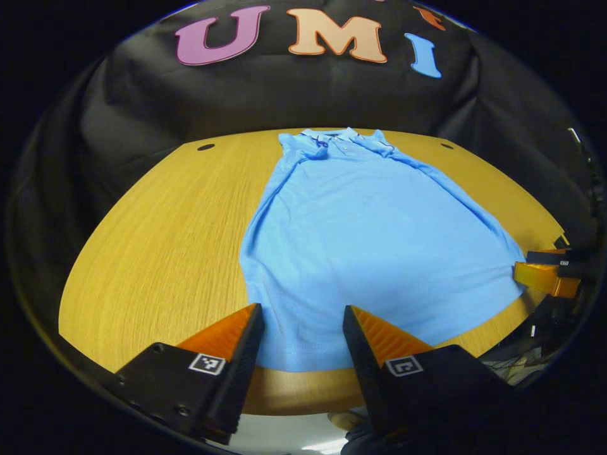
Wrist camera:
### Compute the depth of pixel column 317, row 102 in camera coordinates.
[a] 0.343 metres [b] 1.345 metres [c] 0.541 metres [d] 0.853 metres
c

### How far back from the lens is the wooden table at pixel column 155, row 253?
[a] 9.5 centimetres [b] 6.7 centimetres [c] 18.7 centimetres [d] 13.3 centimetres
c

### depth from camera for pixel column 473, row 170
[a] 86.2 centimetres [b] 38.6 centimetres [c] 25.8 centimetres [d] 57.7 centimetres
b

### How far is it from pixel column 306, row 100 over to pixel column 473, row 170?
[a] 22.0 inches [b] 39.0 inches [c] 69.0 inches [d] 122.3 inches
a

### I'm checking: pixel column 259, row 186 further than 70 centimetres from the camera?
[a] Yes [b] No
b

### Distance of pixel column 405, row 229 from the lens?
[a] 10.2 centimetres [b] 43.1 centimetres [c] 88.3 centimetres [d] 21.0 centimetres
d

